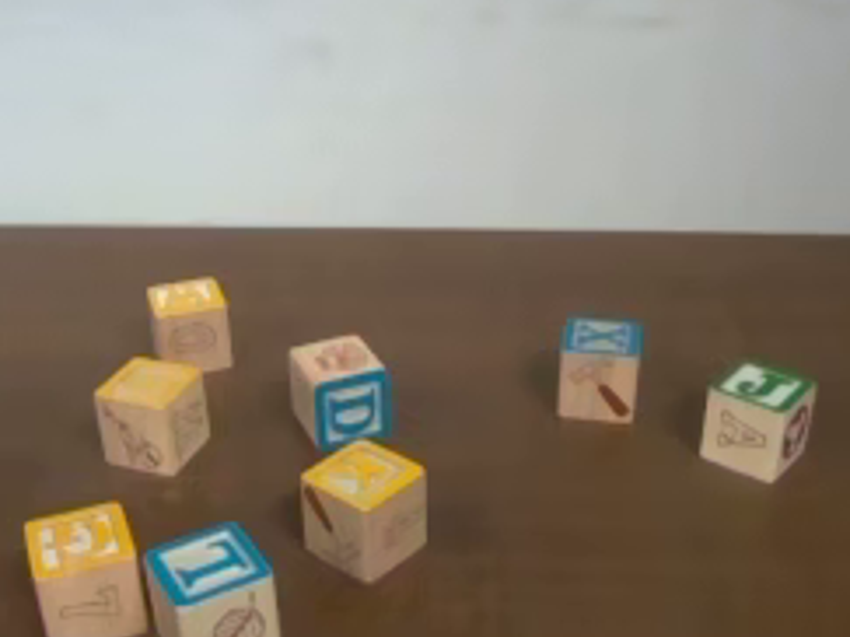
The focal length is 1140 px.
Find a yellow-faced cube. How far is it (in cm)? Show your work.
Location: (369, 484)
Endpoints: (363, 442), (363, 579)
Apparent span = 579 - 442 = 137 px
Physical span ≈ 4.5 cm
Depth = focal length × physical span / apparent span = 1140 × 4.5 / 137 = 37.4 cm
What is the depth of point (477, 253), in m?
0.601
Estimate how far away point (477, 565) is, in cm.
38.2
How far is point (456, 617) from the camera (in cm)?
35.9
